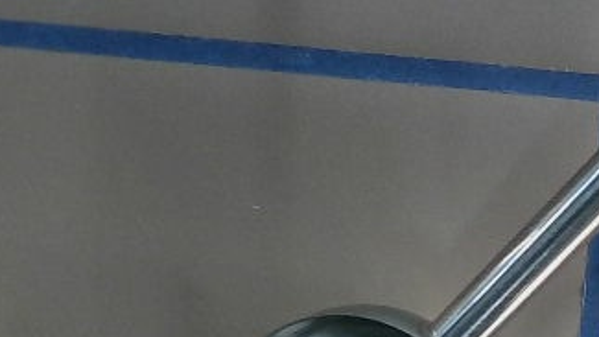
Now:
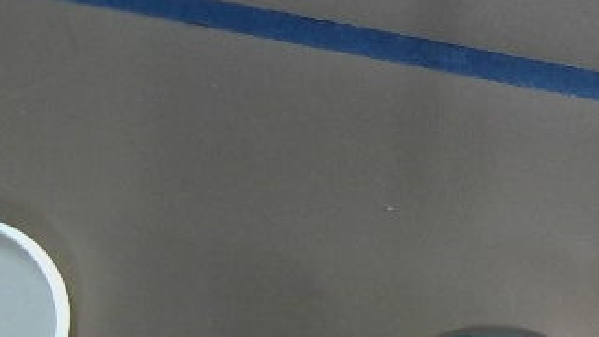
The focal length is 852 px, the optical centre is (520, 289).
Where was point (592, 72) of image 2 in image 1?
[430, 61]
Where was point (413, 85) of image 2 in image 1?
[264, 88]
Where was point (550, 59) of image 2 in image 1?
[389, 52]
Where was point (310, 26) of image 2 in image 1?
[161, 42]
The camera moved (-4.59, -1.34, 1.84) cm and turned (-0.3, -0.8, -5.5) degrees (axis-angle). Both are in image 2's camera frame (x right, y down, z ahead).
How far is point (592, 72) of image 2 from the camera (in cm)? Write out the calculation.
In image 1: (430, 61)
Lens distortion: small
Without the rotation = (430, 61) rotated by (0.3, 0.8, 5.5) degrees = (464, 49)
Shift in x = 464 - 592 = -128 px
Pixels from centre = 464 - 520 = -56 px
Depth = (focal length · move right - pixels from centre · move ahead) / shift = (852 · (-4.59) - (-56) · 1.84) / (-128) = (-3910.68 - (-103.04)) / (-128) = -3807.64 / (-128) = 29.7 cm
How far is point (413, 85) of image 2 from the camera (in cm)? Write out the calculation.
In image 1: (264, 88)
Lens distortion: small
Without the rotation = (264, 88) rotated by (0.3, 0.8, 5.5) degrees = (297, 61)
Shift in x = 297 - 413 = -116 px
Pixels from centre = 297 - 520 = -223 px
Depth = (focal length · move right - pixels from centre · move ahead) / shift = (852 · (-4.59) - (-223) · 1.84) / (-116) = (-3910.68 - (-410.32)) / (-116) = -3500.36 / (-116) = 30.2 cm
